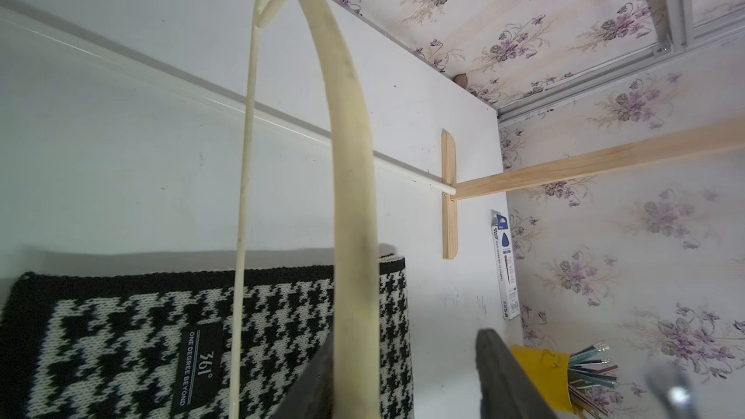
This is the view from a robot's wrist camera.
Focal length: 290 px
Operator: What lateral correction lines the TCP up with the black-and-white houndstooth scarf at x=94, y=337? Report lengths in m.
Robot: 0.215 meters left
Operator: how far till the fingertips are even with the black-and-white houndstooth scarf at x=94, y=337
Report lengths in m.
Robot: 0.068 meters
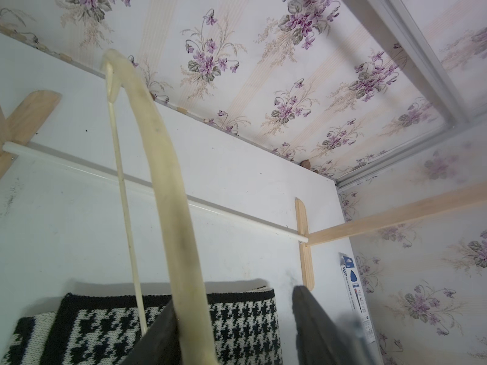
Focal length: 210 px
Operator: What lateral correction lines the TCP up with the black-and-white houndstooth scarf at x=93, y=332? Report lengths in m.
Robot: 0.182 meters left
Operator: how far till the fingertips are even with the black-and-white houndstooth scarf at x=93, y=332
Report lengths in m.
Robot: 0.080 meters
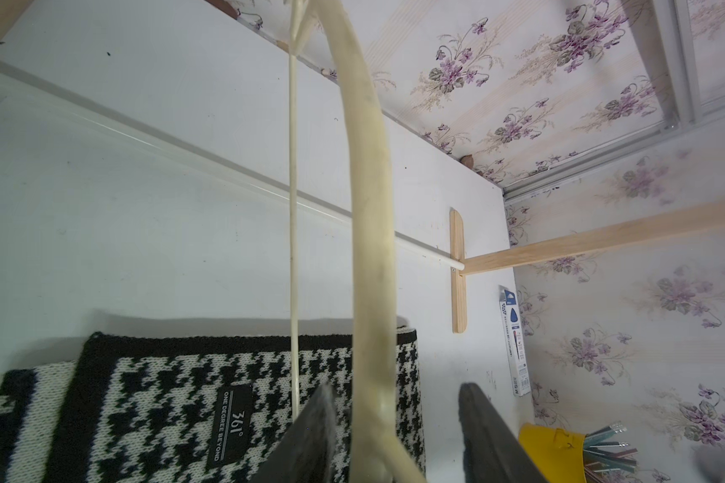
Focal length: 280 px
Operator: What lateral correction lines the TCP up with the black-and-white houndstooth scarf at x=136, y=418? Report lengths in m.
Robot: 0.195 meters left
Operator: how far till the fingertips are even with the black-and-white houndstooth scarf at x=136, y=418
Report lengths in m.
Robot: 0.067 meters
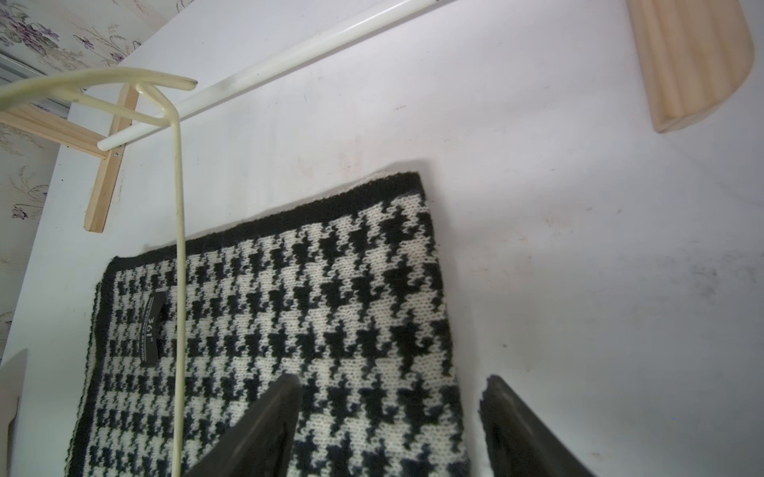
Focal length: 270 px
Operator: What lateral correction lines the TCP up with the black-and-white houndstooth knitted scarf at x=316, y=285? Report lengths in m.
Robot: 0.042 meters left
Operator: how far till the fingertips are even with the black-and-white houndstooth knitted scarf at x=316, y=285
Report lengths in m.
Robot: 0.069 meters
